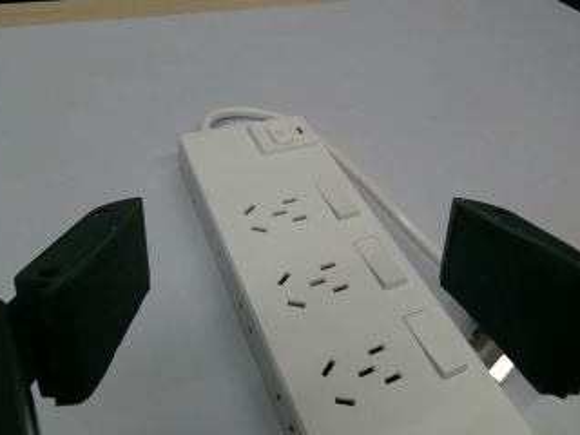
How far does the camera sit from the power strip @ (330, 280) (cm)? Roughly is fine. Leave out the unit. 19
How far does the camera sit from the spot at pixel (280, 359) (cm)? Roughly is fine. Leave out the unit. 16
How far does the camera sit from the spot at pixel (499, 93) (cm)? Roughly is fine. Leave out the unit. 38
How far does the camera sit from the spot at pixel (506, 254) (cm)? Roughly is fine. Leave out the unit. 9
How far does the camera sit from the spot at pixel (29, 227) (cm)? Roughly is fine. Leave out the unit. 21
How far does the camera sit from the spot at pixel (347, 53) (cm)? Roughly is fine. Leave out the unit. 39
